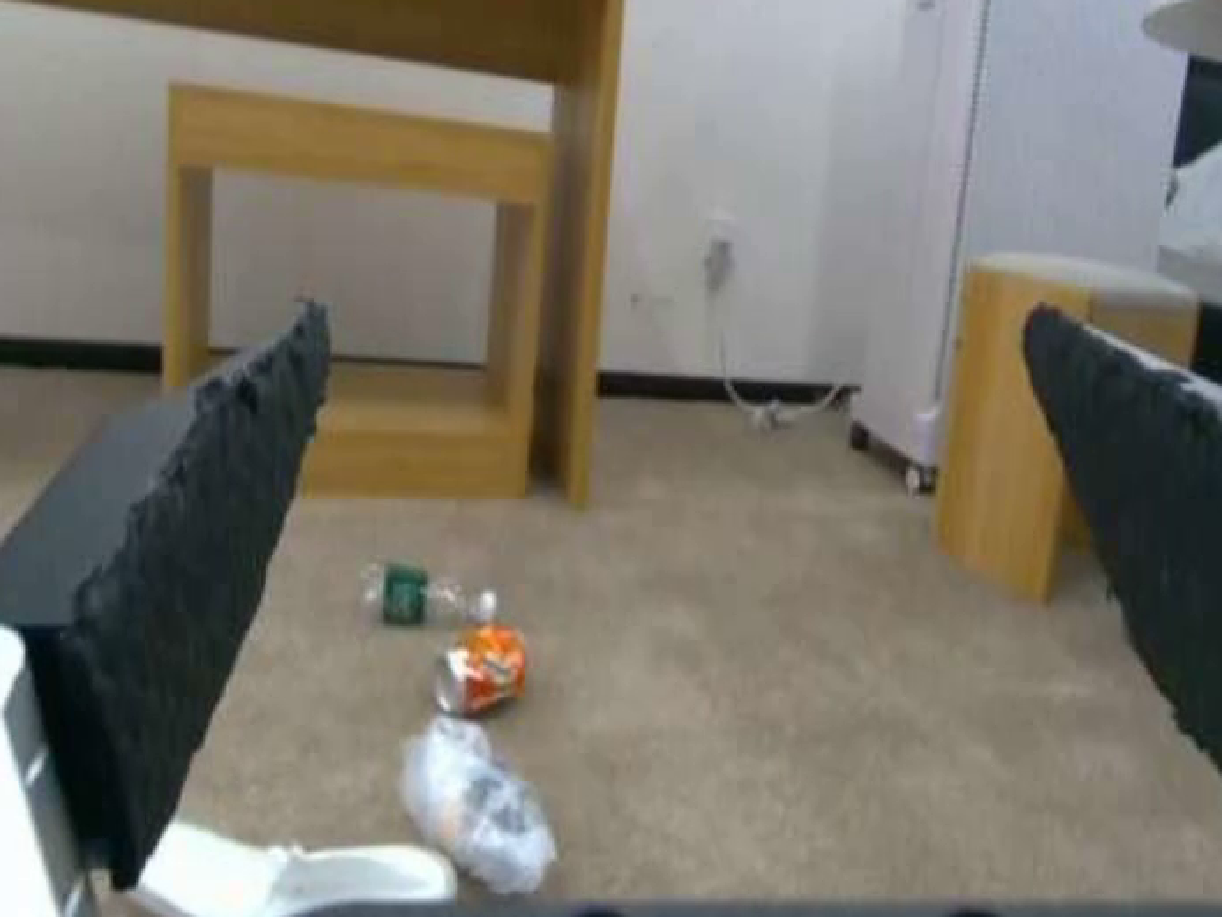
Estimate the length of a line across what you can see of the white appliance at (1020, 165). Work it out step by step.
Actual span ≈ 58.3 cm
Edge pixels: (892, 143), (1165, 190)
Apparent span = √((1165 - 892)² + (190 - 143)²) = 277 px
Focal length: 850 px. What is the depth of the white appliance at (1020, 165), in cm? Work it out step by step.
Depth = focal length · actual span / apparent span = 850 · 58.3 / 277 = 178.9 cm
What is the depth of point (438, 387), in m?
1.674
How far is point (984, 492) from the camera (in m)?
1.483
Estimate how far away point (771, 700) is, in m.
1.046
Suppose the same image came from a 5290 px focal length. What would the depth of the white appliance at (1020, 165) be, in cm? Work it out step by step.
Depth = focal length · actual span / apparent span = 5290 · 58.3 / 277 = 1113.4 cm
